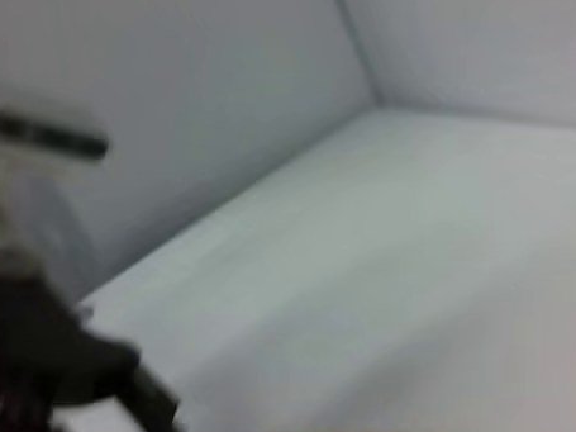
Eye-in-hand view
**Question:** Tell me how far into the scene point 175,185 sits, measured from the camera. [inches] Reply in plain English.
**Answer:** The estimated depth of point 175,185 from the camera is 37.5 in.

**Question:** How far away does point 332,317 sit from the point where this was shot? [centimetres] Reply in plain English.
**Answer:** From the lens, point 332,317 is about 59.2 cm away.

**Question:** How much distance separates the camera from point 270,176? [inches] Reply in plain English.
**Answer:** Along the camera's viewing axis, point 270,176 is 37.9 in out.

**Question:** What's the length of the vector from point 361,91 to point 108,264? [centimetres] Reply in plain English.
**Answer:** In the real scene, point 361,91 and point 108,264 are separated by 40.0 cm, point to point.

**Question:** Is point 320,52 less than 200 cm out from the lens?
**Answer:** yes

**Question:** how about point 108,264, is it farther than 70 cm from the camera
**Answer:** yes

